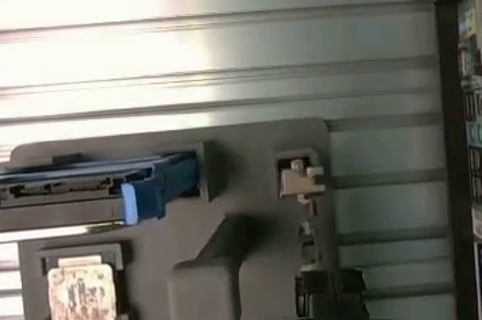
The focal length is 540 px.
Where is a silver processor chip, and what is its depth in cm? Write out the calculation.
Position in the image: (82, 292)
Opposite edges: (47, 297), (114, 292)
Apparent size = sqrt((114 - 47)^2 + (297 - 292)^2) = 67 px
Real size: about 4.4 cm
Distance = focal length * real size / apparent size = 540 * 4.4 / 67 = 35.5 cm
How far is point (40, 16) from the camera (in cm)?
36.9
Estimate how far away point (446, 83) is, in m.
0.353
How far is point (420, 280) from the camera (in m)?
0.371
